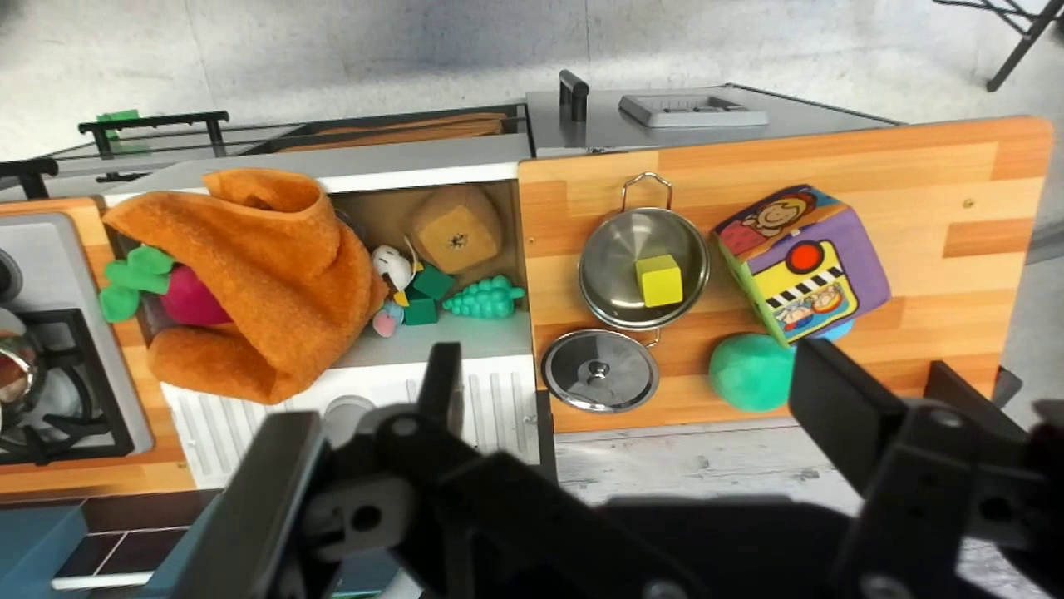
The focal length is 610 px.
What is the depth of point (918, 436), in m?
0.10
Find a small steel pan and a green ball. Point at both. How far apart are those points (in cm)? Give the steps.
Small steel pan: at (614, 250), depth ≈ 48.3 cm
Green ball: at (752, 371), depth ≈ 46.7 cm
Difference in the image plane ≈ 14.0 cm
Depth difference = 48.3 − 46.7 = 1.6 cm
Total distance = √(difference in the image plane² + depth difference²) = √(14.0² + 1.6²) = 14.1 cm
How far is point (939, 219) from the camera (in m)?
0.47
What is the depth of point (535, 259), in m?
0.49
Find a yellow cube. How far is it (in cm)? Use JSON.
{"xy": [660, 280], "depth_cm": 46.8}
